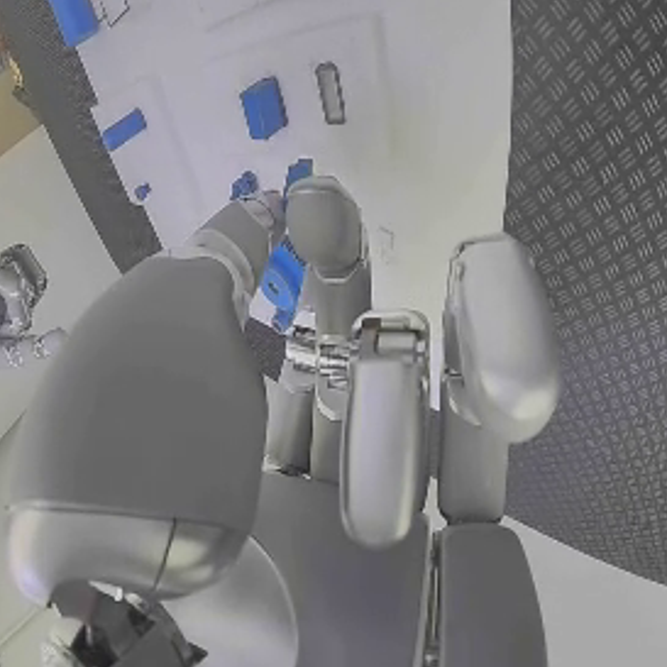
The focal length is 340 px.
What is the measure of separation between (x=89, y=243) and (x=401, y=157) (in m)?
1.517

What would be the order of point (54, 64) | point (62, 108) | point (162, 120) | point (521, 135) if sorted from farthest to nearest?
point (62, 108)
point (54, 64)
point (162, 120)
point (521, 135)

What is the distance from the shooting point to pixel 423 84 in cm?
11.8

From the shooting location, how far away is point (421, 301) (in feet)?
0.638

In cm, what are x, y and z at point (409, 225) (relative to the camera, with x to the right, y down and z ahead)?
(4.0, -4.3, 16.8)

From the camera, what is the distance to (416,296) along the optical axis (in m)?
0.194

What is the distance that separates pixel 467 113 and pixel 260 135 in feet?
0.318

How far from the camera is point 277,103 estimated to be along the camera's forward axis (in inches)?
5.81

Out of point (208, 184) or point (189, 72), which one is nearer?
point (189, 72)

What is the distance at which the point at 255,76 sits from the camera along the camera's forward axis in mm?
149

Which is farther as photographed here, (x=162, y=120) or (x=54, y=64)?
(x=54, y=64)

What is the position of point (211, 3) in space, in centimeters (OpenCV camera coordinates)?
(-5.7, -13.8, 12.9)

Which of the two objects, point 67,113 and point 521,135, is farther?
point 67,113

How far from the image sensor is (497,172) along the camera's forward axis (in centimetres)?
12.6

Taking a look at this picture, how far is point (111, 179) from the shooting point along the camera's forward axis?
0.377 metres

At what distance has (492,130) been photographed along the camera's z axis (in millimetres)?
117

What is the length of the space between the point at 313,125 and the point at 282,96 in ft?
0.069

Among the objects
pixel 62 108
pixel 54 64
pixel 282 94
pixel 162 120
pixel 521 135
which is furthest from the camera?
pixel 62 108

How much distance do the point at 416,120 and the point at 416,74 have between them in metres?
0.016

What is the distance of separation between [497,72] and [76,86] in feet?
1.459

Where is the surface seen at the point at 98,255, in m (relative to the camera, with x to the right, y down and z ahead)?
(-1.046, -0.270, 1.213)

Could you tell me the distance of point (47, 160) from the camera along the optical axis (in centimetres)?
94.2

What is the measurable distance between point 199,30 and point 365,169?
11.7cm
